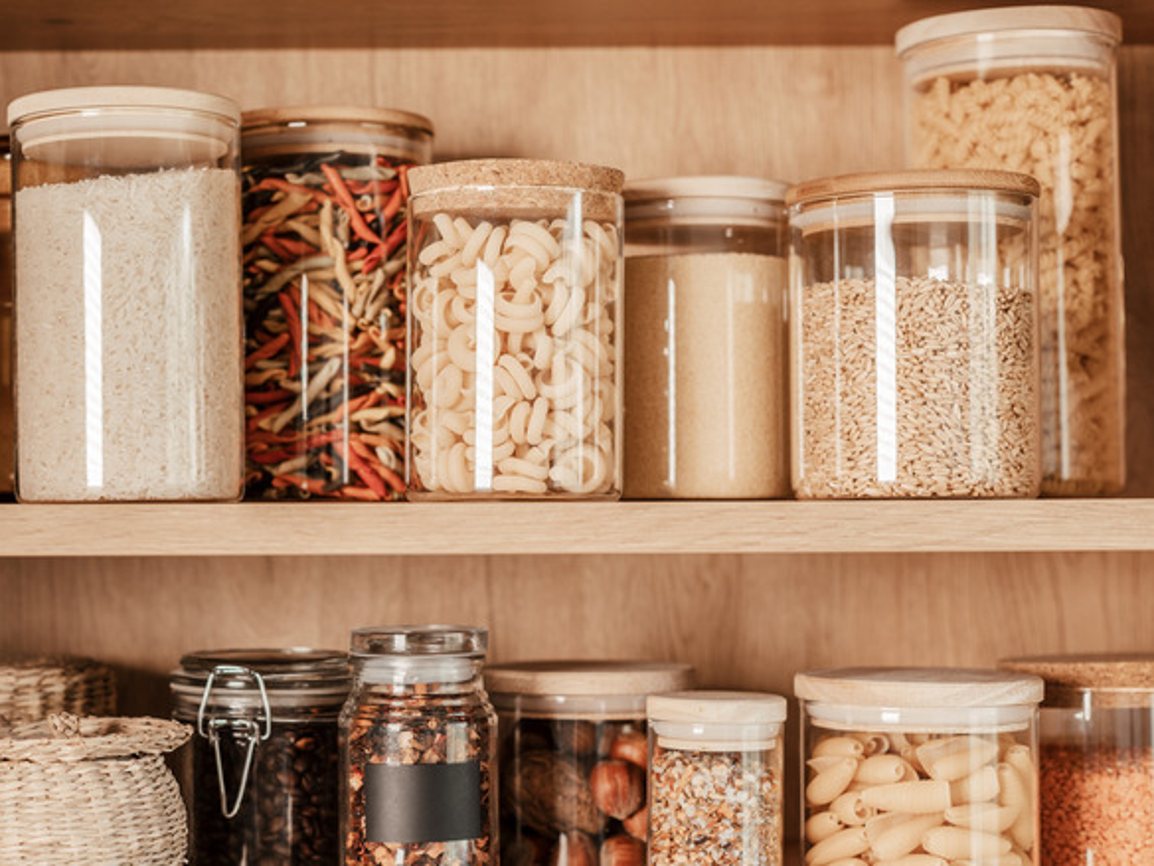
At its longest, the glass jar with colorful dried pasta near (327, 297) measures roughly 17.8cm.
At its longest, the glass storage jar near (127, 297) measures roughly 17.9cm.
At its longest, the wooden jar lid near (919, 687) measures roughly 10.7cm.
